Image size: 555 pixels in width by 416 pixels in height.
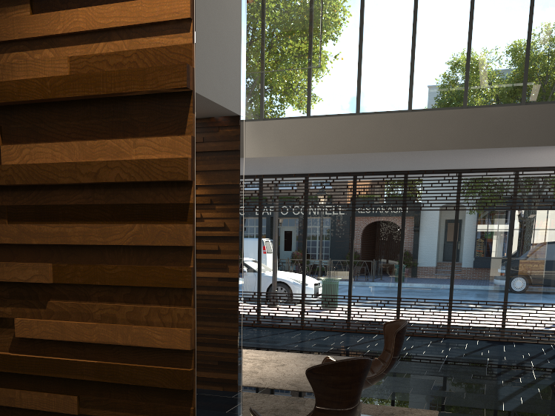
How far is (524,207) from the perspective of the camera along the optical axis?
35.4 ft

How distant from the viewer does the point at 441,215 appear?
36.7ft

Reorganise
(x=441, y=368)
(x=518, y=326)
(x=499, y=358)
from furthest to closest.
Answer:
(x=518, y=326)
(x=499, y=358)
(x=441, y=368)

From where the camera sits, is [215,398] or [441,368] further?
[441,368]

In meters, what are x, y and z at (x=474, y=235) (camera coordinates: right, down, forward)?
(3.26, 0.47, 10.98)

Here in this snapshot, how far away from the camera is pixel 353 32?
11.8 m

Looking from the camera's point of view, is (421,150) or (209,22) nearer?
(209,22)

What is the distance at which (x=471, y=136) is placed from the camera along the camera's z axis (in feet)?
29.1

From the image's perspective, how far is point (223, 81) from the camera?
1.63m

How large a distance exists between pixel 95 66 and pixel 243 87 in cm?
39

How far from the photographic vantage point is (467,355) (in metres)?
9.20

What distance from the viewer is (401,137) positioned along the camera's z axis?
9.14m

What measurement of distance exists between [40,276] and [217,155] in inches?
20.5

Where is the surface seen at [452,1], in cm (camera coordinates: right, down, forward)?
(274, -314, 1138)

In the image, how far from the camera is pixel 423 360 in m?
8.76

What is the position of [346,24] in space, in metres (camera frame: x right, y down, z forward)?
(1.14, -2.98, 11.89)

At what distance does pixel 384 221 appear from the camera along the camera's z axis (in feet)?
37.6

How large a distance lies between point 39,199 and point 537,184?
1023 centimetres

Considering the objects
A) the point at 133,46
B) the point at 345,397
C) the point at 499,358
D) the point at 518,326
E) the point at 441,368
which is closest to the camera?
the point at 133,46

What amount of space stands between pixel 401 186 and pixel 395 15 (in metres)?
2.74

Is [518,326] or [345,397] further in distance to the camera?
[518,326]

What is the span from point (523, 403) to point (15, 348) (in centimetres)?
591

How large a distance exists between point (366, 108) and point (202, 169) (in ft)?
34.2
